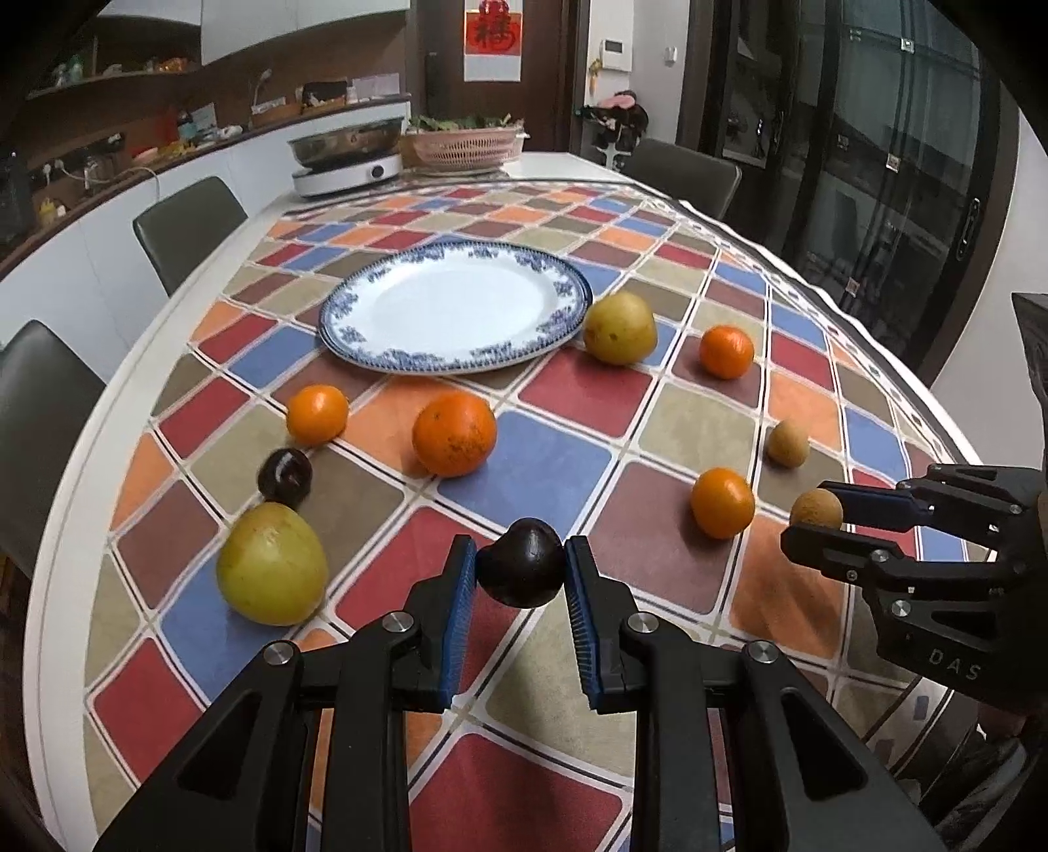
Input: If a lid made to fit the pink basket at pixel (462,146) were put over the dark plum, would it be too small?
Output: No
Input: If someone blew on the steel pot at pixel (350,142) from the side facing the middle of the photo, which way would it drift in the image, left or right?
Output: Left
